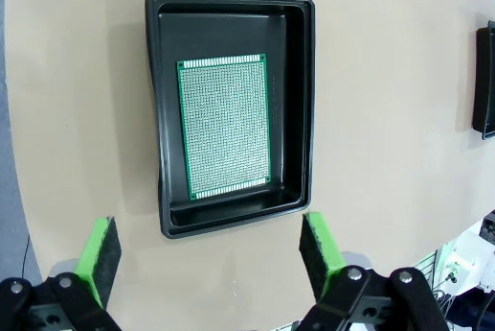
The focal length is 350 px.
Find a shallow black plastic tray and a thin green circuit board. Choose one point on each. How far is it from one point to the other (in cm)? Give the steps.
Shallow black plastic tray: pixel (191, 24), depth ≈ 27.0 cm
Thin green circuit board: pixel (223, 90), depth ≈ 28.9 cm
Gap across the image ≈ 5.8 cm
Depth gap = 28.9 - 27.0 = 1.9 cm
Straight-line distance = √(gap across the image² + depth gap²) = √(5.8² + 1.9²) = 6.1 cm
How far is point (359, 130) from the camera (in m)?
0.356
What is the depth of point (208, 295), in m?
0.322
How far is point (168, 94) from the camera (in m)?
0.272
